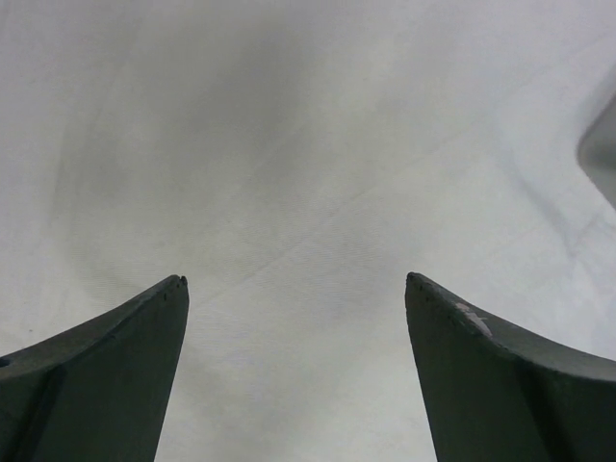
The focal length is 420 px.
Depth to the spot at x=195, y=250, please. (Unit: cm) Roughly is fine. Answer in a sentence. -> The spot at x=195, y=250 has a depth from the camera of 19 centimeters.
Out of the spot at x=354, y=115 and the spot at x=599, y=218, which is closer in? Answer in a sentence. -> Of the spot at x=354, y=115 and the spot at x=599, y=218, the shallower in depth is the spot at x=354, y=115.
Quick one: depth of the spot at x=162, y=206 (cm)? Roughly is fine. Answer in a sentence. -> In camera coordinates, the spot at x=162, y=206 has a depth of 18 centimeters.
At what distance from the camera does the spot at x=27, y=195 appear (cm)? Roughly is fine. Answer in a sentence. -> From the lens, the spot at x=27, y=195 is about 16 centimeters away.
How far does the spot at x=87, y=316 lie from the point of view of this shot (cm)? Roughly is fine. Answer in a sentence. -> The depth of the spot at x=87, y=316 is 19 centimeters.
how far is the spot at x=354, y=115 from the spot at x=520, y=85 in real life
(Unit: cm) Roughly is fine. Answer in a sentence. -> The spot at x=520, y=85 and the spot at x=354, y=115 sit about 9 centimeters from each other.
Need depth of the spot at x=520, y=85 from the camera. (Unit: cm) Roughly is fine. Answer in a sentence. -> In this image, the depth of the spot at x=520, y=85 is roughly 21 centimeters.
